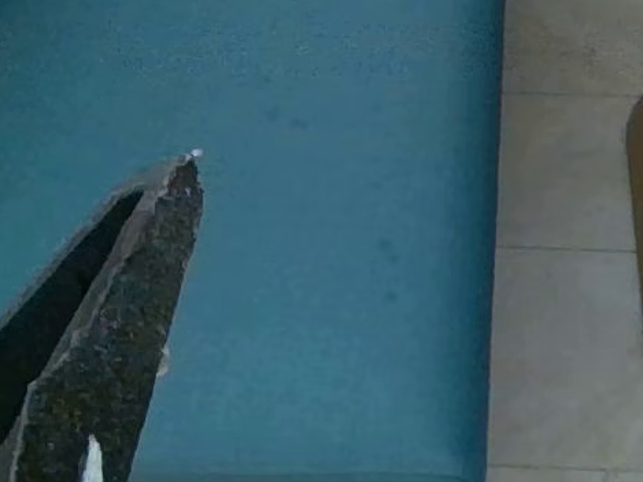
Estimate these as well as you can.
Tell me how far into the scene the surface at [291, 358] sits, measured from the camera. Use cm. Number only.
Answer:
59.2
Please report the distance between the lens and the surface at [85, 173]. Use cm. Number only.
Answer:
74.1
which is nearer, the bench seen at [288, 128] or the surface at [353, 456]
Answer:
surface at [353, 456]
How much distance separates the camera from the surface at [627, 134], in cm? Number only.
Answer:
127.1
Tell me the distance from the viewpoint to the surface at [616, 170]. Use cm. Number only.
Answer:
123.1
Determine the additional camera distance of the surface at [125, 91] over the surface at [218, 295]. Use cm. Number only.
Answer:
16.7
